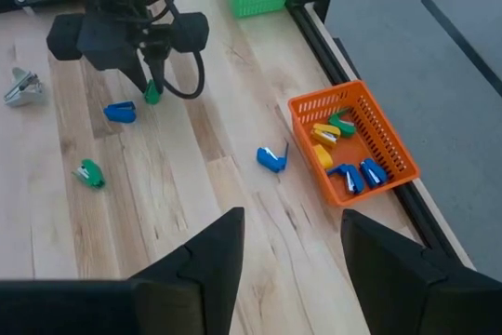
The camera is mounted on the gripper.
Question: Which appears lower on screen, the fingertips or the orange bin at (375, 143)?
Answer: the fingertips

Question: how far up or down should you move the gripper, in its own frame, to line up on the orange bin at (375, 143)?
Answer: down 5.7 cm

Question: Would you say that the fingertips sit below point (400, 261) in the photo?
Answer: no

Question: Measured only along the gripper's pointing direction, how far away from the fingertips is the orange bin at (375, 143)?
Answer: approx. 30.3 cm

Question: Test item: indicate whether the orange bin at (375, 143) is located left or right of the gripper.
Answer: right

